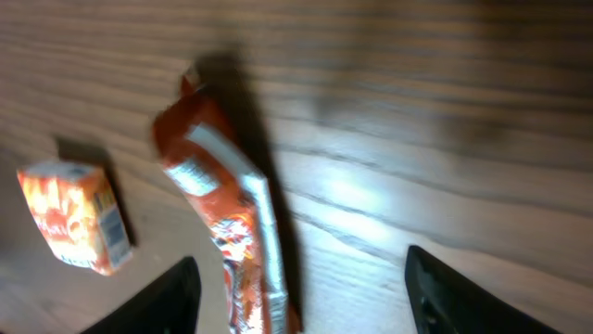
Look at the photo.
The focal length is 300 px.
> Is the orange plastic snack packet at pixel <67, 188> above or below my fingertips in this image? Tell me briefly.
In the image, the orange plastic snack packet at pixel <67, 188> is above the fingertips.
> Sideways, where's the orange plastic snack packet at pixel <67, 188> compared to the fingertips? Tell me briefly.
Roughly 13.5 centimetres to the left.
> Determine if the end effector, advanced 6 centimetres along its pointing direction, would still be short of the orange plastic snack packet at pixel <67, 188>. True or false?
true
